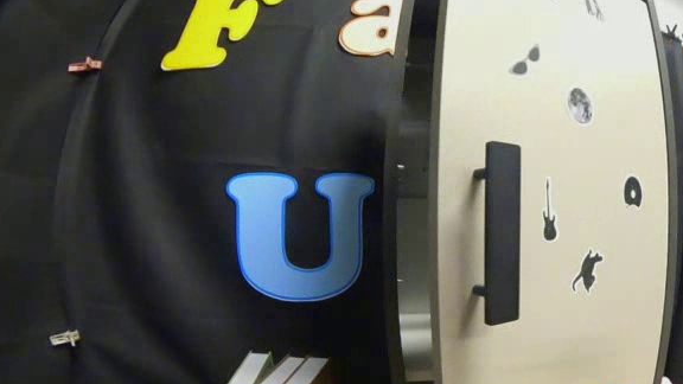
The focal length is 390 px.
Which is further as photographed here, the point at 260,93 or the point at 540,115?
the point at 260,93

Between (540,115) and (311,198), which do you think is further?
(311,198)

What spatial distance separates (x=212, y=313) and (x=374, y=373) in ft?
1.401

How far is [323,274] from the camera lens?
868 mm

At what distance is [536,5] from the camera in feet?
1.040

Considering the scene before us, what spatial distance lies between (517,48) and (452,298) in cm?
26.4

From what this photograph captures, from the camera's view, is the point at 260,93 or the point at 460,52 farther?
the point at 260,93

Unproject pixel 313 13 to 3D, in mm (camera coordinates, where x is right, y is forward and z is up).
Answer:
(-125, 959, 549)

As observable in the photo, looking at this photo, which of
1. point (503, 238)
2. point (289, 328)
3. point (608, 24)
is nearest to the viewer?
point (503, 238)

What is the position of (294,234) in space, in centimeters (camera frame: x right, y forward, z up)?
(-11.2, 88.1, -10.6)

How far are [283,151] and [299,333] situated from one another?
48.0cm

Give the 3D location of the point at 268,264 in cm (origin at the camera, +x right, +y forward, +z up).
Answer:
(-17.9, 87.2, -18.4)

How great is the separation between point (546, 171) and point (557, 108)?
77mm

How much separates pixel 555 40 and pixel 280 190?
0.697 metres

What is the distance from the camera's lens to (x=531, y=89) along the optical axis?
0.308 metres

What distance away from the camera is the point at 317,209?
89.0 cm

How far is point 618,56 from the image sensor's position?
13.85 inches

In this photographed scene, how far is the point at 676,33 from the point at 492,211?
1525mm

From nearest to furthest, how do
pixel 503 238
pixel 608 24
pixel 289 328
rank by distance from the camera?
pixel 503 238 → pixel 608 24 → pixel 289 328

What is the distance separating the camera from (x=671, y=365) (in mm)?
779

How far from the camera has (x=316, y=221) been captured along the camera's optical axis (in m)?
0.886

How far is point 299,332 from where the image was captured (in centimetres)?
85.0

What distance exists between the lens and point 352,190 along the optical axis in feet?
2.946
